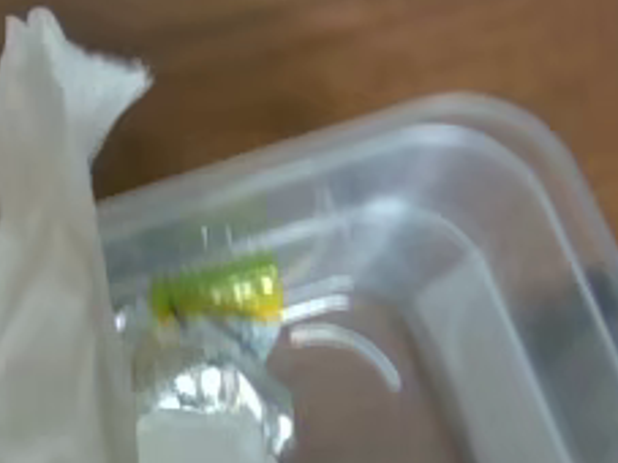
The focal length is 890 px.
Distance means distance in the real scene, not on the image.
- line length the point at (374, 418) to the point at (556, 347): 8.1 cm
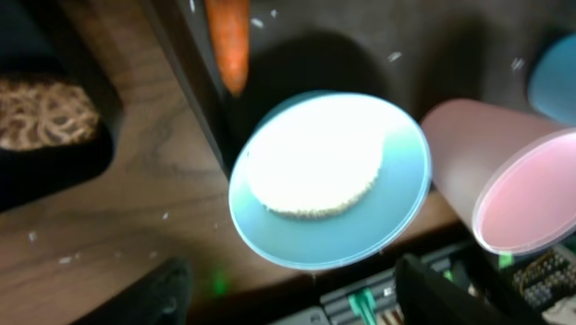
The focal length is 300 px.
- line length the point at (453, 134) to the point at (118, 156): 21.4 cm
